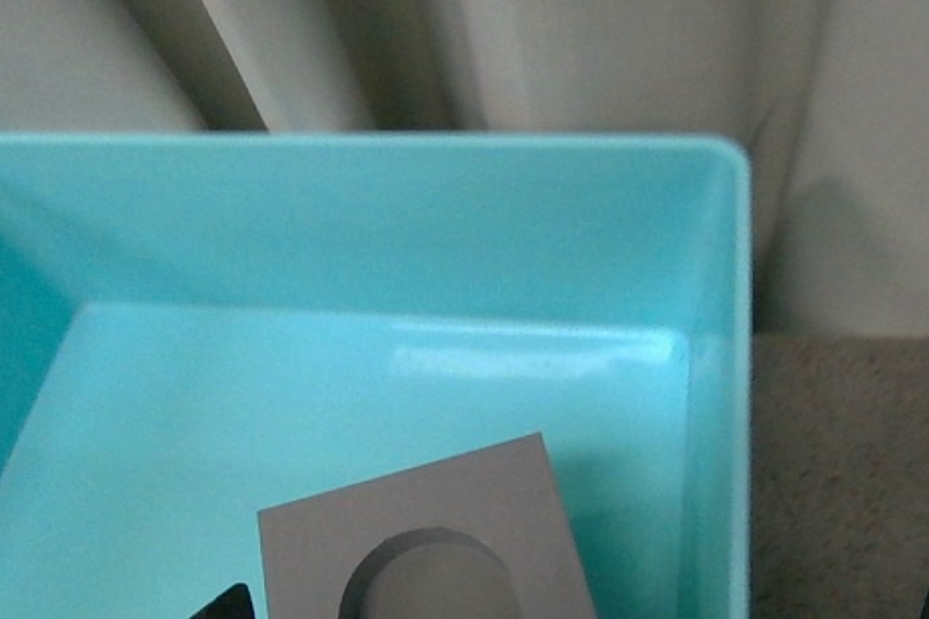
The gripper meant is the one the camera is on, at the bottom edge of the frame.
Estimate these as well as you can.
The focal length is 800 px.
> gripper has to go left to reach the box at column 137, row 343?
Yes
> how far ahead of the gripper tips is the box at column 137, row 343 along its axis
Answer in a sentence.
Along the tool axis, the box at column 137, row 343 sits beyond the tool tip by 10.8 inches.
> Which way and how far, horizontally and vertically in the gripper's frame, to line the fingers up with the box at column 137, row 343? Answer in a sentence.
To center the box at column 137, row 343 on the tool axis, the gripper moves 7.3 inches left and 3.4 inches down.
